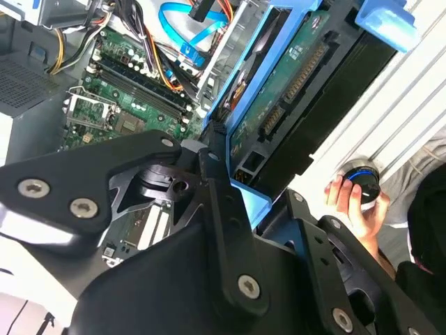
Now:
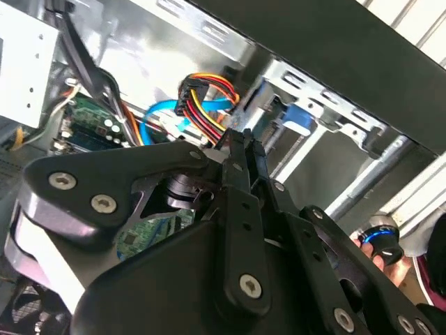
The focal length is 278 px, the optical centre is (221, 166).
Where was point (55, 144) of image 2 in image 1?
[87, 68]
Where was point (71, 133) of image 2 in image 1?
[101, 58]
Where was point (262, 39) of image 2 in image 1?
out of view
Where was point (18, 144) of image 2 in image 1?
[57, 69]
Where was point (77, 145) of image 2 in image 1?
[106, 66]
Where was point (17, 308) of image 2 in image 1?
hidden
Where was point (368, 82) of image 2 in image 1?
out of view
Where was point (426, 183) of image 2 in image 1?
[402, 129]
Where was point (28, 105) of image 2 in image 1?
out of view
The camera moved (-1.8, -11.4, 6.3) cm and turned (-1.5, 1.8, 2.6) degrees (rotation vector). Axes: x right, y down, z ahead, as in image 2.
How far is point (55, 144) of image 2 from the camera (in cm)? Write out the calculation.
Match in image 1: (87, 68)
Lens distortion: small
With the camera's turn undone = (87, 68) rotated by (1.5, -1.8, -2.6) degrees = (70, 65)
Parallax in y = 65 - 144 = -79 px
Pixels from centre = 65 - 166 = -101 px
Depth = (focal length × move down - pixels from centre × move ahead) / parallax = (278 × (-11.4) - (-101) × 6.3) / (-79) = (-3169.2 - (-636.3)) / (-79) = -2532.9 / (-79) = 32.1 cm
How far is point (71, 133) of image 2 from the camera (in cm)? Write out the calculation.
Match in image 1: (101, 58)
Lens distortion: small
With the camera's turn undone = (101, 58) rotated by (1.5, -1.8, -2.6) degrees = (84, 54)
Parallax in y = 54 - 133 = -79 px
Pixels from centre = 54 - 166 = -112 px
Depth = (focal length × move down - pixels from centre × move ahead) / parallax = (278 × (-11.4) - (-112) × 6.3) / (-79) = (-3169.2 - (-705.6)) / (-79) = -2463.6 / (-79) = 31.2 cm
